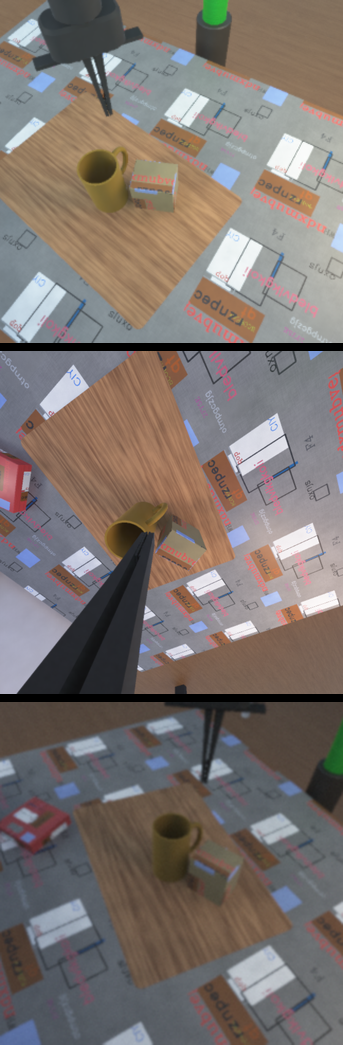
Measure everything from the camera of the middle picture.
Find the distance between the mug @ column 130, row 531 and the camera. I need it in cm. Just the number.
27.7
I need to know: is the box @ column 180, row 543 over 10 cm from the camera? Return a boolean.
true
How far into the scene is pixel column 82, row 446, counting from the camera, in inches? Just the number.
10.0
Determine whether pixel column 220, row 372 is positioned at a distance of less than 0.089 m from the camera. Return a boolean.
false
